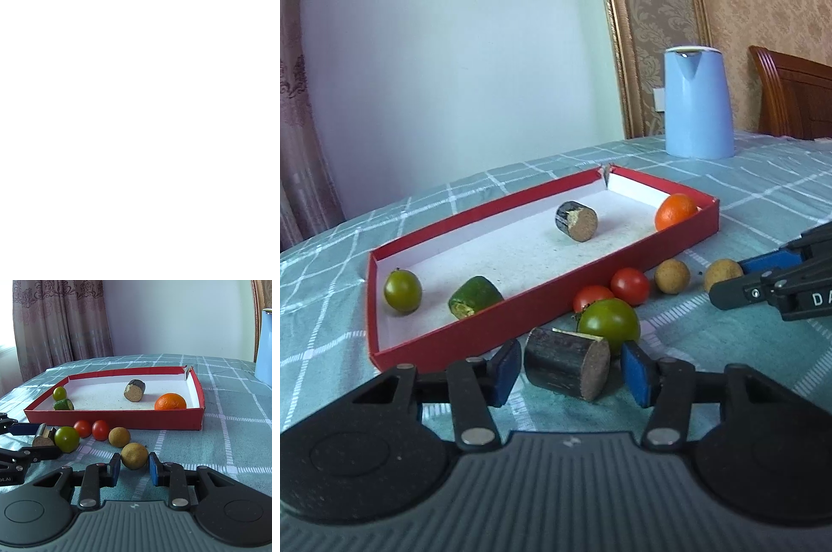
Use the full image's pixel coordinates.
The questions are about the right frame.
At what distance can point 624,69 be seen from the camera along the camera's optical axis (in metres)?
0.91

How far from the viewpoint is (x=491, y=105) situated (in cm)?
103.8

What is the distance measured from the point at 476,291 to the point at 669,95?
566 mm

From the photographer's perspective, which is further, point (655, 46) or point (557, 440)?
point (655, 46)

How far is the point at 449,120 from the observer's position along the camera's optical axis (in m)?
1.05

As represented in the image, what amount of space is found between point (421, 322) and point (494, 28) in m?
1.14

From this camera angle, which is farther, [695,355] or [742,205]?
[742,205]

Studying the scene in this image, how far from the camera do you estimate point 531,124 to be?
1.10 m

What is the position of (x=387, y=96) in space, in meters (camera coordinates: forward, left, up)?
(0.948, 0.658, 0.685)

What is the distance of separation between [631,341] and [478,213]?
270 millimetres

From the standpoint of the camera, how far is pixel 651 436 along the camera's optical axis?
0.06 metres

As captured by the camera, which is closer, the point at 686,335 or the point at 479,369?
the point at 479,369

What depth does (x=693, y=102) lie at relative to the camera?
0.50 metres

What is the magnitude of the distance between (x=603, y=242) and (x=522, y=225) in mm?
105

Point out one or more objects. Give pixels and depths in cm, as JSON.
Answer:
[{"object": "large green tomato", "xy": [609, 325], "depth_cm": 16.9}, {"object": "blue kettle", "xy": [699, 102], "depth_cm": 48.9}, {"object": "small green tomato", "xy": [403, 292], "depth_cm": 23.7}, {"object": "orange", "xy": [676, 211], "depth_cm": 26.0}, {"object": "red tray", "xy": [538, 314], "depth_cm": 20.5}]

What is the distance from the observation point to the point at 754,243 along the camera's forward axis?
10.09 inches

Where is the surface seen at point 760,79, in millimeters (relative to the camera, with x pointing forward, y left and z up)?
(966, -887, 857)

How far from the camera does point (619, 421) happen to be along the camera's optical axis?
0.451ft
